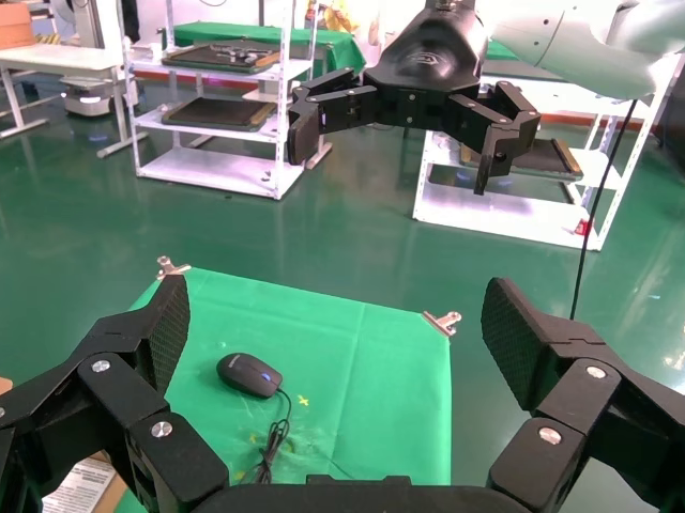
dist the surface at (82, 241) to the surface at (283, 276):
101.1 cm
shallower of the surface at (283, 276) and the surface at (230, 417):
the surface at (230, 417)
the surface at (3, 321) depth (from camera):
167.8 cm
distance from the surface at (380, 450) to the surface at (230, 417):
21.3 cm
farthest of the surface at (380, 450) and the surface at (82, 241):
the surface at (82, 241)
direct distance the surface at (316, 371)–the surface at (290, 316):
13.5 cm
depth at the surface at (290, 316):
84.2 cm
